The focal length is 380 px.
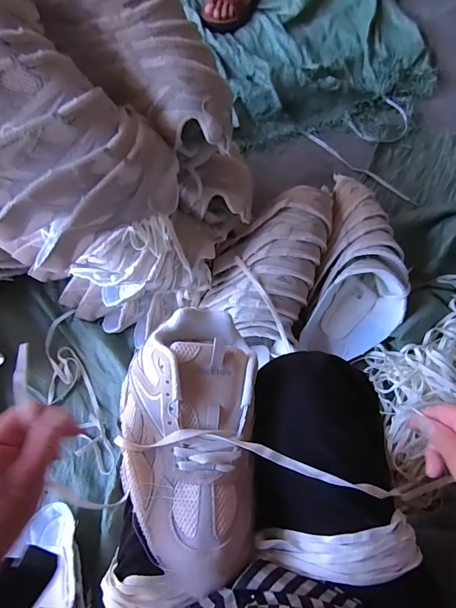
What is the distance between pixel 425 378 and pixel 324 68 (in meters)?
0.80

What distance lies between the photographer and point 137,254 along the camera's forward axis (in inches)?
24.84

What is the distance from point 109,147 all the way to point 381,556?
514mm

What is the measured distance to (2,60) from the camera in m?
0.44

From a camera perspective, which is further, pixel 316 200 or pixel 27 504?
pixel 316 200

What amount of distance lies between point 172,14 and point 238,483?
1.901 feet

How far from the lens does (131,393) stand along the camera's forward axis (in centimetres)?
37.3

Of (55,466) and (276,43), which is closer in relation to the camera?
(55,466)

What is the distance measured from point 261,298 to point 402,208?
0.47 m

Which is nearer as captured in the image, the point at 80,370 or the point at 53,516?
the point at 53,516

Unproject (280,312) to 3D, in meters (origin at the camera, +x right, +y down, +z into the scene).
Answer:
(0.097, 0.021, 0.691)

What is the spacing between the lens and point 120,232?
622mm

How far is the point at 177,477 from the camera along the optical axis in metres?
0.32

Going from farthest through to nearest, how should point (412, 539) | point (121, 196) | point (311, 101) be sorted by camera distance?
point (311, 101)
point (121, 196)
point (412, 539)

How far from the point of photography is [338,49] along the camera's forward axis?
1108mm

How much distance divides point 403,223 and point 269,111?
44.2 centimetres

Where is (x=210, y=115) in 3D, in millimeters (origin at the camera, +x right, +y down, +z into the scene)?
(-19, -235, 540)

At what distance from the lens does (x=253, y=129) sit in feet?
3.38

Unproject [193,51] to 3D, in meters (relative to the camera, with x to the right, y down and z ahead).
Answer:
(-0.040, -0.316, 0.555)

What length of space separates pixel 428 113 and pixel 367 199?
0.44 m

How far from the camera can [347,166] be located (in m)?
0.97

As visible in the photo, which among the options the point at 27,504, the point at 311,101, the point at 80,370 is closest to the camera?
the point at 27,504

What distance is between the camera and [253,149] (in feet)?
3.30
